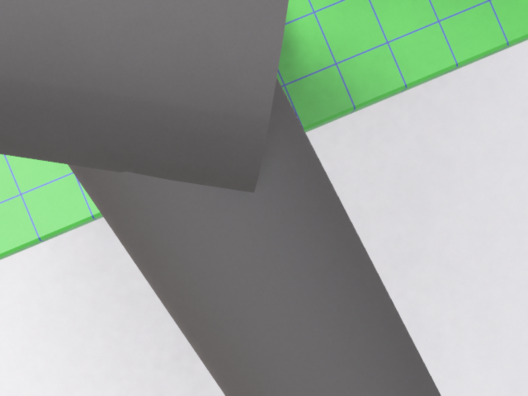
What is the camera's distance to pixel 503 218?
5.834 ft

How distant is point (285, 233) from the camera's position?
18.47 inches

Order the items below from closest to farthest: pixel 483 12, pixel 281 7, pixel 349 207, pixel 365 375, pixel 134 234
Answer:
pixel 281 7, pixel 134 234, pixel 365 375, pixel 483 12, pixel 349 207

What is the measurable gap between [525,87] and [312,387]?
4.395ft

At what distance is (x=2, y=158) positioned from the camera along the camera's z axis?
34.16 inches

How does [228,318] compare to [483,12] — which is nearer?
[228,318]

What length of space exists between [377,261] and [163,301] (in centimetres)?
127.5

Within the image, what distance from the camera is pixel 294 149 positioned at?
1.537 feet

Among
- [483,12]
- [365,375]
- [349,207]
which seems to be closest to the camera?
[365,375]

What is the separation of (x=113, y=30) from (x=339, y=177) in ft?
4.54

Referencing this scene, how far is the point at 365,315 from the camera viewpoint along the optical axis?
1.682 feet

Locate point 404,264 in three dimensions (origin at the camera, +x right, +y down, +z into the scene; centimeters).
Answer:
(18.6, 8.8, 176.8)

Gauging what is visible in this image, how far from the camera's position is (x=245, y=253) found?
0.47m

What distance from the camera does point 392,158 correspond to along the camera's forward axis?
5.824ft

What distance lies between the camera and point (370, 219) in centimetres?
176.9

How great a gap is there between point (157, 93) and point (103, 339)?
4.492ft

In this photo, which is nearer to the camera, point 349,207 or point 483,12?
point 483,12

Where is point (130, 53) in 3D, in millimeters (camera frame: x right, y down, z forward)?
(-40, -43, 397)

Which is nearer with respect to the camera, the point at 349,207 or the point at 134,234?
the point at 134,234

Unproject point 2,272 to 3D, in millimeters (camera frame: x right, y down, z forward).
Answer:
(-341, 97, 1740)

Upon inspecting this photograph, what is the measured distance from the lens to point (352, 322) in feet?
1.67

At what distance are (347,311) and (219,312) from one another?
52 mm

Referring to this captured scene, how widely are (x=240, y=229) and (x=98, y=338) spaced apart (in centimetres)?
131.0
